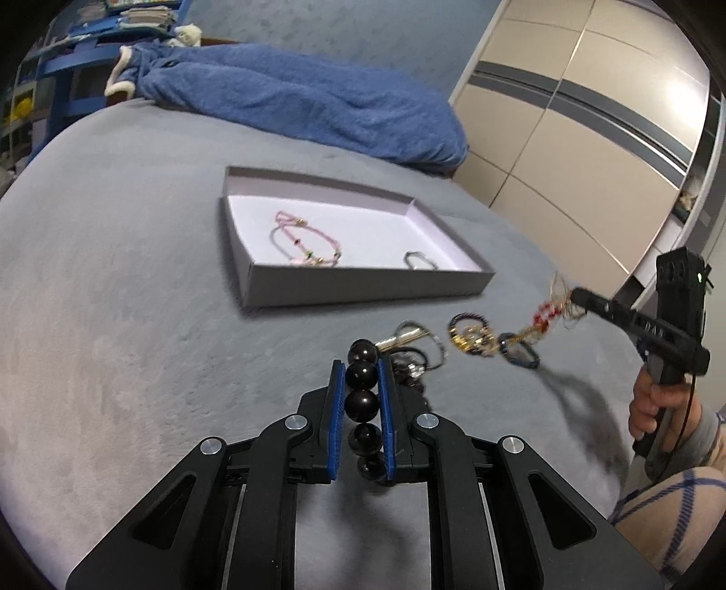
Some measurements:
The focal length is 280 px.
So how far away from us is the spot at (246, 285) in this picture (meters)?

0.162

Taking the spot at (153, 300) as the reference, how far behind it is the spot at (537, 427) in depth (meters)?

0.046

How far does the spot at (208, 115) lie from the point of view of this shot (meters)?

0.626

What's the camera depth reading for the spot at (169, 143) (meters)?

0.359

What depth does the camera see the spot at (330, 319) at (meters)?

0.203

